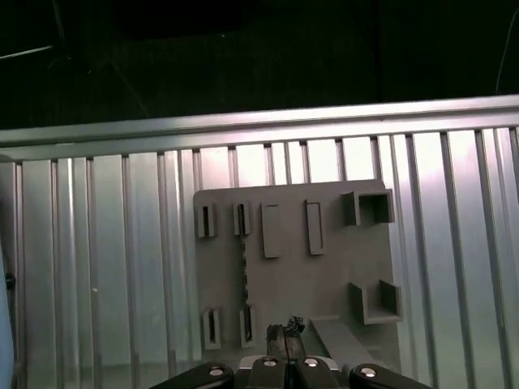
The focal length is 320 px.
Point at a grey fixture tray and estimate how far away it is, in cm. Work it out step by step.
Location: (316, 238)
Edge pixels: (199, 285), (392, 273)
Span in pixels = √((392 - 199)² + (285 - 273)²) = 193 px
True span ≈ 20.5 cm
Distance from the camera = focal length · true span / span in pixels = 320 · 20.5 / 193 = 34.0 cm
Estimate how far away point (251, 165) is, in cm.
35.5
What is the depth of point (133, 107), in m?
1.171
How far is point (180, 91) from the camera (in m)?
1.176
